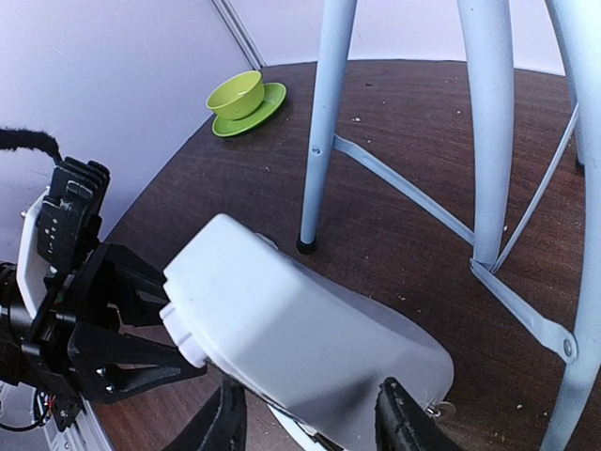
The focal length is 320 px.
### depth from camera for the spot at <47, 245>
The camera is 4.5 in from the spot at <47, 245>.

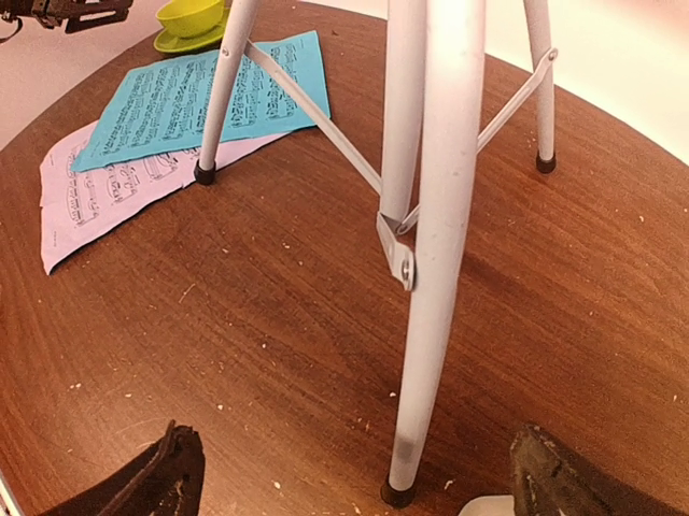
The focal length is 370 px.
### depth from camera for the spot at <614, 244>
The camera is 10.4 in from the spot at <614, 244>.

